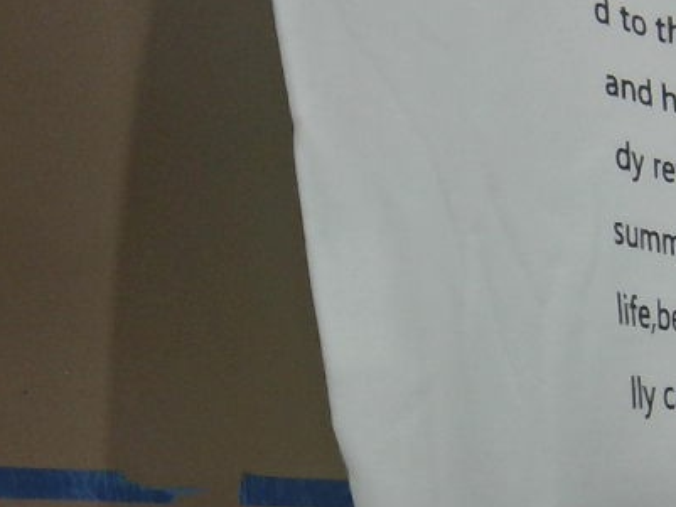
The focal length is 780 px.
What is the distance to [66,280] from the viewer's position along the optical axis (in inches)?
9.59

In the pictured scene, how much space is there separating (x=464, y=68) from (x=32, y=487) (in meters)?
0.184

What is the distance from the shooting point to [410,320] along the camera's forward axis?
217 mm

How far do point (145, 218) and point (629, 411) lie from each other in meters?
0.162

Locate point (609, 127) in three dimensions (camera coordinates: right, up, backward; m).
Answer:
(0.085, 0.040, -0.244)

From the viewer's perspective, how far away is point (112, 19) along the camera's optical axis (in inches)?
9.51

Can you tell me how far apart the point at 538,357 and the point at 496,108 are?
0.077 metres

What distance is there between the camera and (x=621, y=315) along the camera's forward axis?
0.241 metres

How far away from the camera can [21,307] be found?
0.243 meters

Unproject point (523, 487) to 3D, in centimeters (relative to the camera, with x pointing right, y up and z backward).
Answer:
(5.4, -6.9, -22.6)

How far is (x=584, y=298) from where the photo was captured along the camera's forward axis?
0.239m

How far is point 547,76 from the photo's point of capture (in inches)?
9.49

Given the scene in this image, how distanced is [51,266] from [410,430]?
0.394ft

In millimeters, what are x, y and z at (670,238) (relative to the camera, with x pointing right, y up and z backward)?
(105, 5, -245)

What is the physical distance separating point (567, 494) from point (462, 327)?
0.062 metres

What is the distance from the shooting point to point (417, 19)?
0.766ft

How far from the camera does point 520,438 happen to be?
228mm
